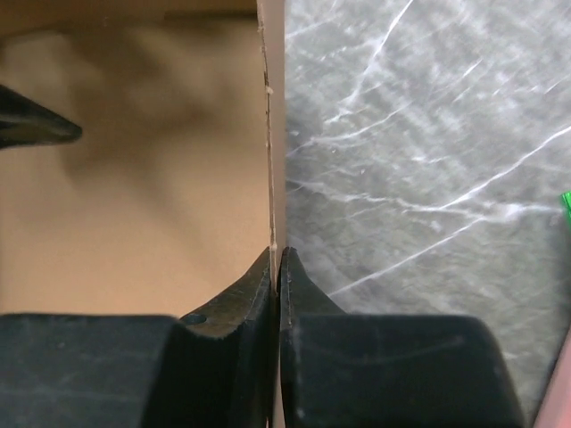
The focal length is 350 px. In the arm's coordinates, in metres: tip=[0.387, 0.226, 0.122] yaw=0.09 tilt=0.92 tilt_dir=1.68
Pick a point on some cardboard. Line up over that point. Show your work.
Cardboard: pixel (141, 218)
Spot straight below the gripper: (279, 255)
Gap right in the picture ≈ -0.077 m
Gap up in the picture ≈ 0.017 m
Picture right, in the arm's axes = (cos(yaw), sin(yaw)) = (cos(0.09), sin(0.09)) = (0.996, 0.090)
Picture up, in the arm's axes = (-sin(yaw), cos(yaw)) = (-0.090, 0.996)
Move = gap right × picture right + gap up × picture up = -0.077 × (0.996, 0.090) + 0.017 × (-0.090, 0.996) = (-0.078, 0.010) m
New position = tip + move = (0.387, 0.226) + (-0.078, 0.010) = (0.309, 0.236) m
Distance to move = √((-0.078)² + 0.010²) = 0.079 m
Lined up to begin with (within 0.02 m)? 0.079 ≥ 0.02, so no
